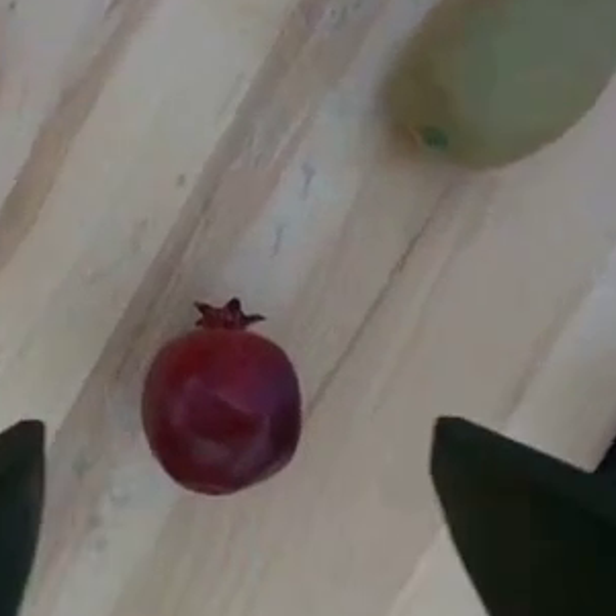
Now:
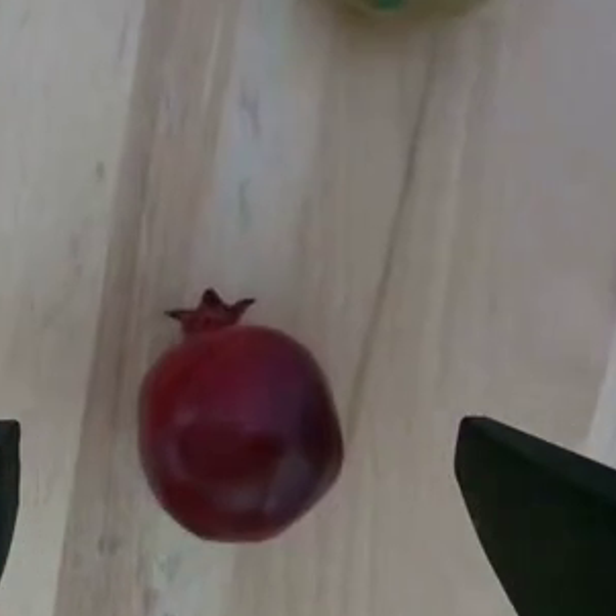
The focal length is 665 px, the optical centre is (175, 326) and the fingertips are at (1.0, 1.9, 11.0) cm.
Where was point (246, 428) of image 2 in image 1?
[234, 408]
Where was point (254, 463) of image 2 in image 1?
[233, 435]
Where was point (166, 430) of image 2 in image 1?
[175, 392]
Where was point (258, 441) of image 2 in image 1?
[241, 419]
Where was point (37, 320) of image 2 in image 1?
[87, 275]
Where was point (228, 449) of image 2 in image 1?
[216, 419]
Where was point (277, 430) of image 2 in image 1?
[256, 415]
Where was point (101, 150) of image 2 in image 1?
[186, 165]
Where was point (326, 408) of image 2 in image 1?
[295, 410]
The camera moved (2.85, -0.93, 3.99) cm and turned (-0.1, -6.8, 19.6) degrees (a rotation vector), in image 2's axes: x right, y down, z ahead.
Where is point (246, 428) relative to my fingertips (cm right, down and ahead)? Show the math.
Match in image 1: (234, 408)
Lens distortion: small
Corrected for the turn = (234, 408) rotated by (0.1, 6.8, -19.6) degrees = (338, 370)
Shift in x = 338 − 246 = 92 px
Pixels from centre = 338 − 175 = 163 px
Depth = (focal length × move right − pixels from centre × move ahead) / shift = (665 × 2.85 − 163 × 3.99) / 92 = (1895.25 − 650.37) / 92 = 1244.88 / 92 = 13.5 cm
Right of the camera = (x − centre x) × depth / focal length = (246 − 175) × 13.5 / 665 = 1.4 cm
Down from the camera = (y − centre y) × depth / focal length = (428 − 326) × 13.5 / 665 = 2.1 cm
Offset = (right, down, depth) − fingertips = (1.4, 2.1, 13.5) − (1.0, 1.9, 11.0) = (0.4, 0.2, 2.5) cm
Between the fingers? no
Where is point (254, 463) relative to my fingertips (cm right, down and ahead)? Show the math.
Match in image 1: (233, 435)
Lens distortion: small
Corrected for the turn = (233, 435) rotated by (0.1, 6.8, -19.6) degrees = (346, 396)
Shift in x = 346 − 254 = 92 px
Pixels from centre = 346 − 175 = 171 px
Depth = (focal length × move right − pixels from centre × move ahead) / shift = (665 × 2.85 − 171 × 3.99) / 92 = (1895.25 − 682.29) / 92 = 1212.96 / 92 = 13.2 cm
Right of the camera = (x − centre x) × depth / focal length = (254 − 175) × 13.2 / 665 = 1.6 cm
Down from the camera = (y − centre y) × depth / focal length = (463 − 326) × 13.2 / 665 = 2.7 cm
Offset = (right, down, depth) − fingertips = (1.6, 2.7, 13.2) − (1.0, 1.9, 11.0) = (0.6, 0.8, 2.2) cm
Between the fingers? no
